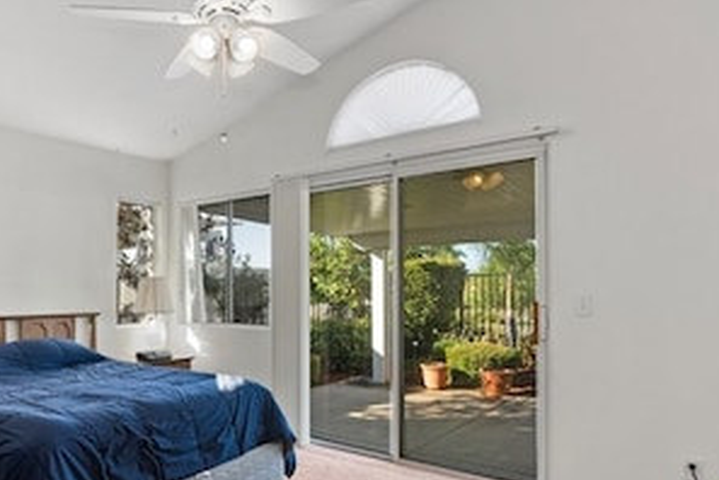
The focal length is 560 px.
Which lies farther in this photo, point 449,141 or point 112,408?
point 449,141

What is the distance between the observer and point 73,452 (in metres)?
1.97

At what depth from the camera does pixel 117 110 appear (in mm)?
4158

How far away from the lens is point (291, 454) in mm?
3164

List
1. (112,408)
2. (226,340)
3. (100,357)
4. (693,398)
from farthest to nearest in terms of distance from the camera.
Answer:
(226,340), (100,357), (693,398), (112,408)

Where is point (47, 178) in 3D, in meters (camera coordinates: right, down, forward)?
(-2.63, -0.52, 4.29)

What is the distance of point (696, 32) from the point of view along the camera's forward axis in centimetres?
335

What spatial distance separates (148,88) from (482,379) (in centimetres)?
312

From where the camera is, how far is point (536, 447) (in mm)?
3628

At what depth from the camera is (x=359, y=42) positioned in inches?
169

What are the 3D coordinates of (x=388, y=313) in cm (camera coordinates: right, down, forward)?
(14, 55, 419)

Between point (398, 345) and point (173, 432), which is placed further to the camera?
point (398, 345)

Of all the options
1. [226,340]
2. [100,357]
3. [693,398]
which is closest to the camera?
[693,398]

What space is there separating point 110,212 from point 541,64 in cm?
354

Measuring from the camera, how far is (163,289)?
4.90 meters

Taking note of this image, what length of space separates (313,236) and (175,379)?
1.81 m

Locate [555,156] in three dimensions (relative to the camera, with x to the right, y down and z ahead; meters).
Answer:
(1.03, -0.45, 3.62)

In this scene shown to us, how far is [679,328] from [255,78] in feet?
10.2

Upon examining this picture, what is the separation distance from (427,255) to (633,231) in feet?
3.92

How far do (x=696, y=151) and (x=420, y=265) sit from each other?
1590 millimetres

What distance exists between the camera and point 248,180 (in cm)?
479

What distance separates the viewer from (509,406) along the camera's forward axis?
3853 millimetres

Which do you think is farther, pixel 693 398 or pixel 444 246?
pixel 444 246
